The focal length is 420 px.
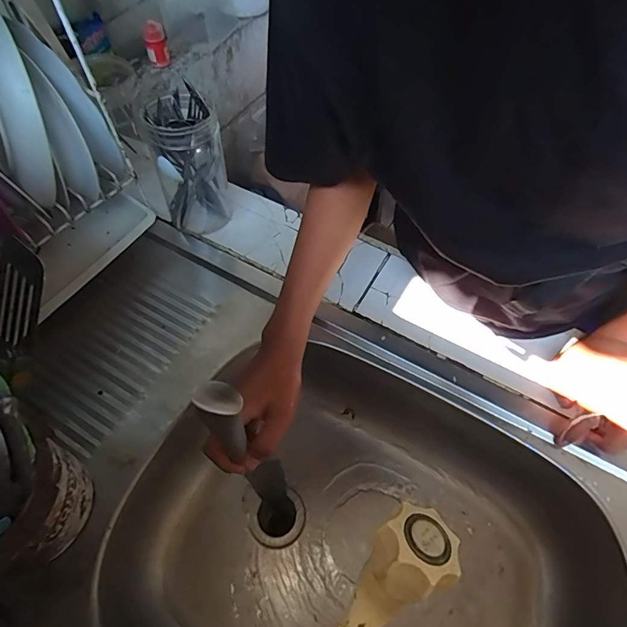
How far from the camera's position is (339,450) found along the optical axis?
566 mm

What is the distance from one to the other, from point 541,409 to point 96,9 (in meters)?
0.97

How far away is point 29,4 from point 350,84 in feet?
2.00

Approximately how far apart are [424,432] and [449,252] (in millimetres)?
299

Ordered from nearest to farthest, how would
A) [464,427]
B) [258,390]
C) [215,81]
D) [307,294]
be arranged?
[258,390]
[307,294]
[464,427]
[215,81]

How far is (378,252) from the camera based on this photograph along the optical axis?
60.8 centimetres

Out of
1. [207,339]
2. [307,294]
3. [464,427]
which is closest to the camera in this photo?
[307,294]

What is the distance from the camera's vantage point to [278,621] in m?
0.47

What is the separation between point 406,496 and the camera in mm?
546

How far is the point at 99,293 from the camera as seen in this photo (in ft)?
1.82

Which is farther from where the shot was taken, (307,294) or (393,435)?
(393,435)

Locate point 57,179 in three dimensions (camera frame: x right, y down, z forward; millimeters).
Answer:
(-284, -148, 454)

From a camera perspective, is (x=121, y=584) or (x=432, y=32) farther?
(x=121, y=584)

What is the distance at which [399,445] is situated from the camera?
22.75 inches

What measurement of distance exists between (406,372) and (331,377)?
127mm

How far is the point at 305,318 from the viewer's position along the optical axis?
449mm

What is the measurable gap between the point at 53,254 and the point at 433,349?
49.9 centimetres

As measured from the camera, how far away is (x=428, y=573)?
251mm

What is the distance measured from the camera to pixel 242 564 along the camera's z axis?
1.647 feet

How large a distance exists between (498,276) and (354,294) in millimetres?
212

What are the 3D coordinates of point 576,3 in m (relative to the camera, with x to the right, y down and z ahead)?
(0.119, -0.141, 0.191)

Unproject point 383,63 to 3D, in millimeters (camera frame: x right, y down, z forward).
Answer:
(41, -147, 244)

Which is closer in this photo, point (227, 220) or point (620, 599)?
point (620, 599)
